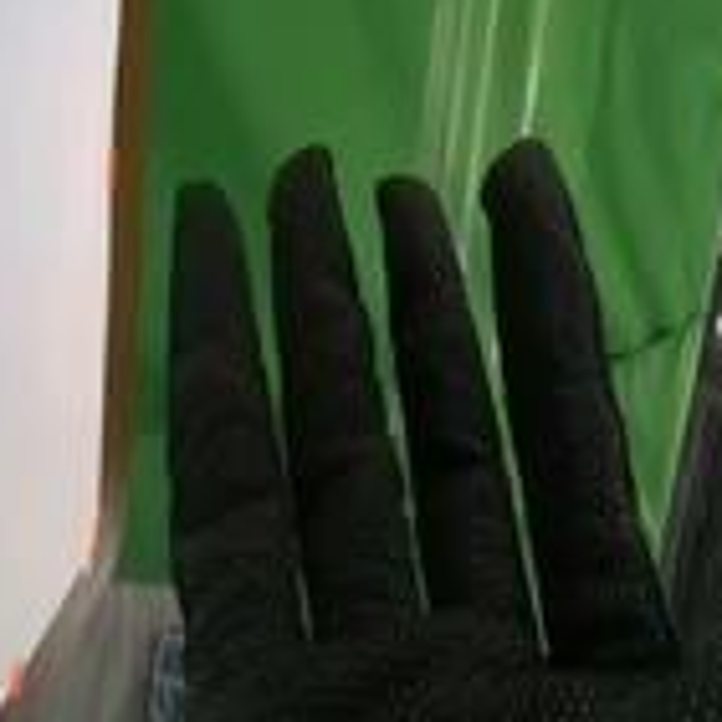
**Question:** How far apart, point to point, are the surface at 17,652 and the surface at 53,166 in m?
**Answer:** 0.169

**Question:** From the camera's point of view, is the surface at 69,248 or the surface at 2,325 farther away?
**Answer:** surface at 69,248

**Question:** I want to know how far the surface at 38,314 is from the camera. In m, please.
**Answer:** 0.363

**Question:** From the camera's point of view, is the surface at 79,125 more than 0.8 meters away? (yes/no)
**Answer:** No

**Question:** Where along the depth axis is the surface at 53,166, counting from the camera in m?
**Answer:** 0.364

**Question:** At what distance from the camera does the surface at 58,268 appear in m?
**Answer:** 0.382

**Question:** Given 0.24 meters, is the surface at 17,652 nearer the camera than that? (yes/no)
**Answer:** No

